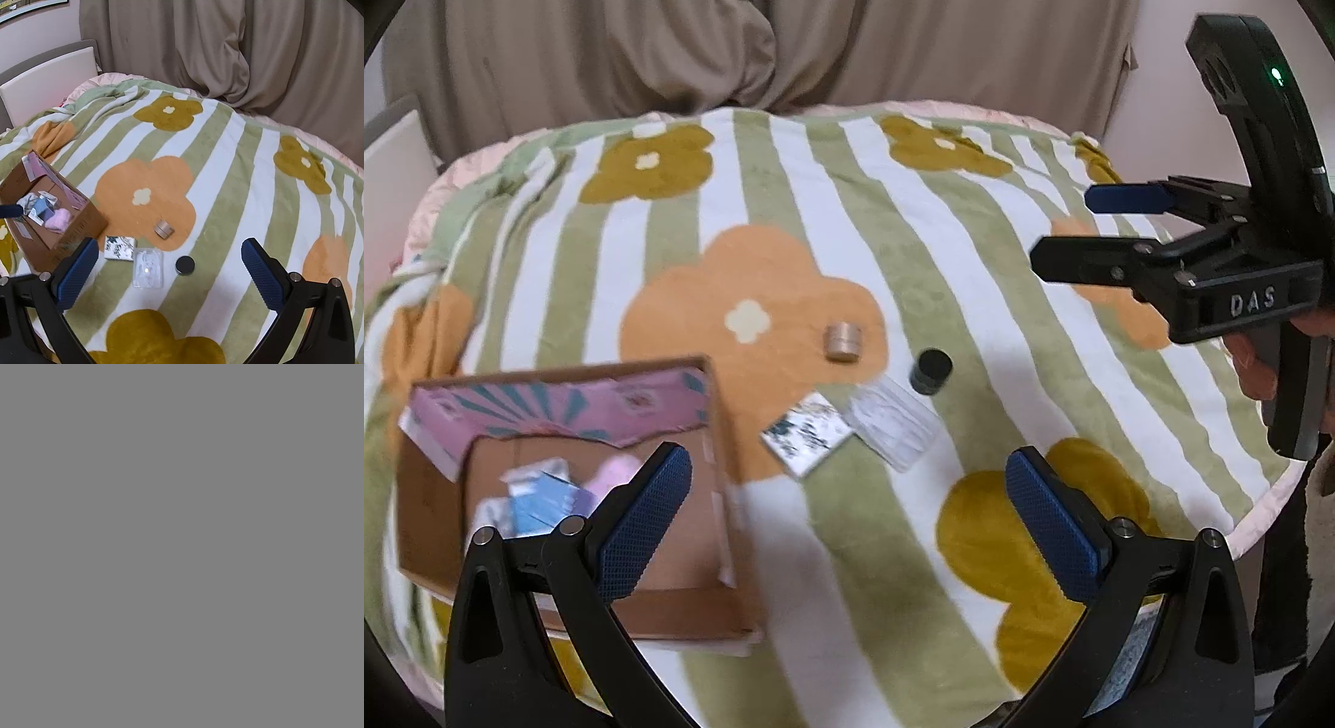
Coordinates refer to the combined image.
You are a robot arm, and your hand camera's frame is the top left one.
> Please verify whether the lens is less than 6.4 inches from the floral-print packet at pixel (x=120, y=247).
Nope
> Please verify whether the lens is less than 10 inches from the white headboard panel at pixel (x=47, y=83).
Nope
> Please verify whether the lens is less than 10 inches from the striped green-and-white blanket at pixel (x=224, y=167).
Nope
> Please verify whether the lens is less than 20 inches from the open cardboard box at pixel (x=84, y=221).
Yep
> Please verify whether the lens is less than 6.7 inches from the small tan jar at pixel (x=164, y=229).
Nope
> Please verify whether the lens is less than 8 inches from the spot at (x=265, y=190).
Nope
